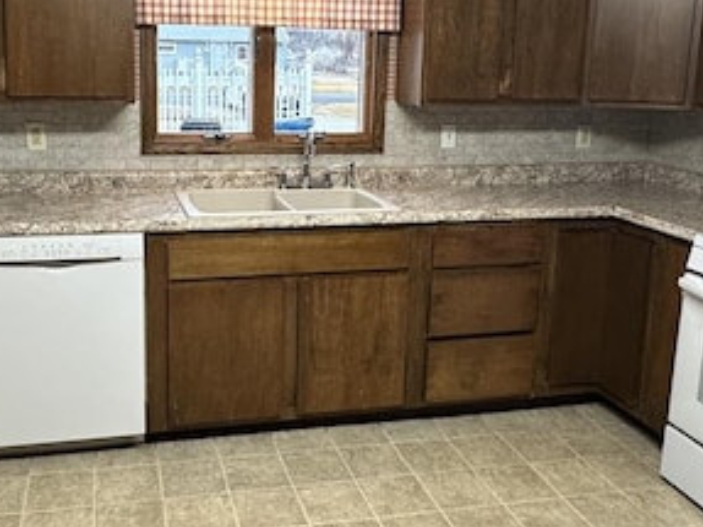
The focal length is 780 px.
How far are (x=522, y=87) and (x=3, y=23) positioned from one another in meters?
2.24

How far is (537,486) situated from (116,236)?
5.84 ft

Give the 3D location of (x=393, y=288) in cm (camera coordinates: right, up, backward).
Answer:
(16, -9, -322)

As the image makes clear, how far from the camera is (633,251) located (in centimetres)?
331

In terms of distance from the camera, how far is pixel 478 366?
344 centimetres

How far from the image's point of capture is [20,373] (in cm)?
282

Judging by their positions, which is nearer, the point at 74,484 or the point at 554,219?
the point at 74,484

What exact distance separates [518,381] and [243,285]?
1308mm

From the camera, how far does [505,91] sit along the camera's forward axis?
354 centimetres

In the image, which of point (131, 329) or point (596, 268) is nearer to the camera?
point (131, 329)

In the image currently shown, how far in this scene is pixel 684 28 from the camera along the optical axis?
3.34m

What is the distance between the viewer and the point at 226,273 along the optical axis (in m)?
2.97

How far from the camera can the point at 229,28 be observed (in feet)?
11.0

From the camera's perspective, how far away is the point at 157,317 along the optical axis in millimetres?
2940

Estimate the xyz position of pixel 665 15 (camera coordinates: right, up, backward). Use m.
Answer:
(1.32, 1.07, -3.38)

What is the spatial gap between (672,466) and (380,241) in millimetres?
1324

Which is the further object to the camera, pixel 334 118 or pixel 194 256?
pixel 334 118

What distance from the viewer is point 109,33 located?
2.92m

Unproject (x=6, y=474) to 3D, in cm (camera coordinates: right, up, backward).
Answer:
(-128, -77, -283)

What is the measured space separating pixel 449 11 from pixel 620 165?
1.32m

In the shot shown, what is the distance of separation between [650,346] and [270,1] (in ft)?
6.88
